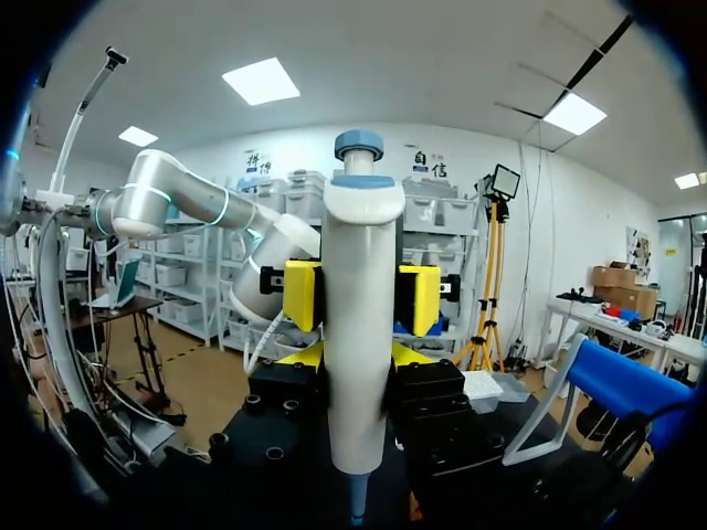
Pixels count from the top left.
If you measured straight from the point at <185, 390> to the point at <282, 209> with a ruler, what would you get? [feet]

5.8 feet

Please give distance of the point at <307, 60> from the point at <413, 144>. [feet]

4.7 feet

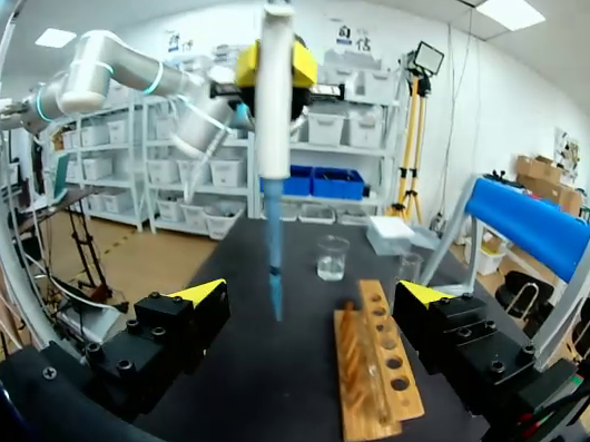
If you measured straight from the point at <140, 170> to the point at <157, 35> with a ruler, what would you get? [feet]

5.8 feet

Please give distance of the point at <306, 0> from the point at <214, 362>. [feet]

9.6 feet

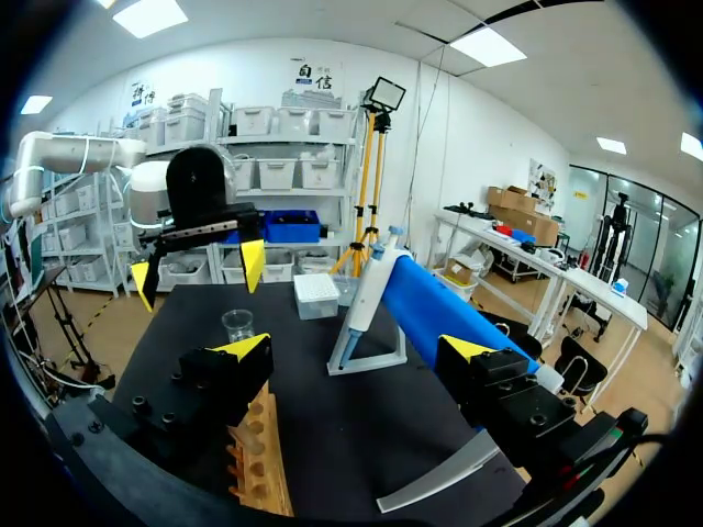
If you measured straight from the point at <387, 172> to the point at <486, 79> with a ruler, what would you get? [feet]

6.4 feet

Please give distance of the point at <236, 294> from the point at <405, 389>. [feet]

1.8 feet

